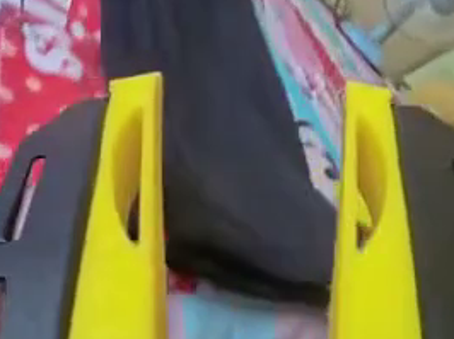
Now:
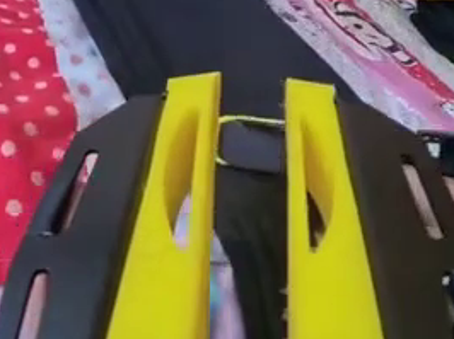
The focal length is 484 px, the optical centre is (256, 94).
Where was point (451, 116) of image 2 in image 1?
hidden
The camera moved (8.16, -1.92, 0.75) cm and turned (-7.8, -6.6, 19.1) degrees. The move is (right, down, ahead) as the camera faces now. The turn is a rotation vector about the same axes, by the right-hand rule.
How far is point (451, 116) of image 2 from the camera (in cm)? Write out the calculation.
Same point in image 1: hidden, so can't triangulate
Depth ≈ 56.8 cm
